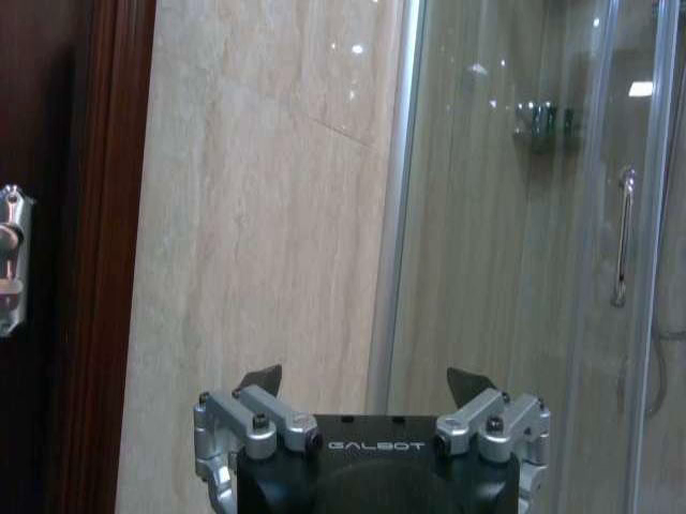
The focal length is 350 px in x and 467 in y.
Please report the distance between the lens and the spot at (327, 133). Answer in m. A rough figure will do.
The camera is 0.66 m from the spot at (327, 133).

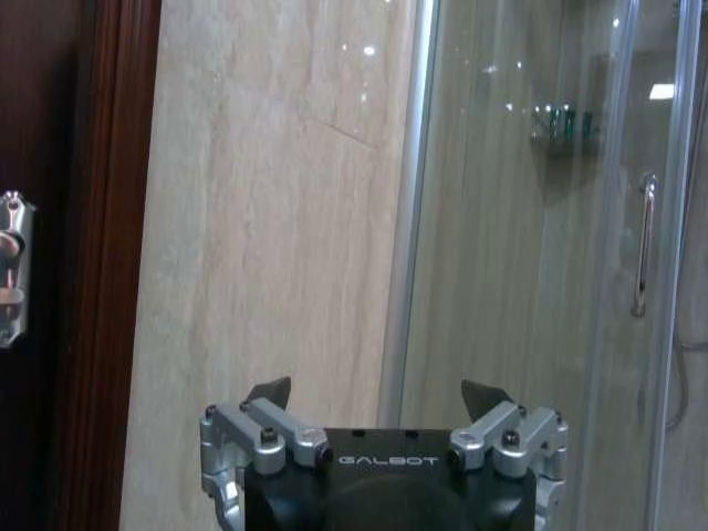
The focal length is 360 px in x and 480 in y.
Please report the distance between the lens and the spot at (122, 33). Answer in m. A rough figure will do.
The camera is 0.42 m from the spot at (122, 33).

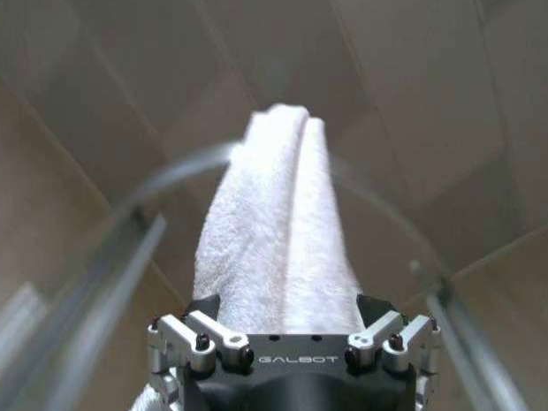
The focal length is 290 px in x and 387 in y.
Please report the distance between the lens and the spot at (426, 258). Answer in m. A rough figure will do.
The camera is 0.60 m from the spot at (426, 258).

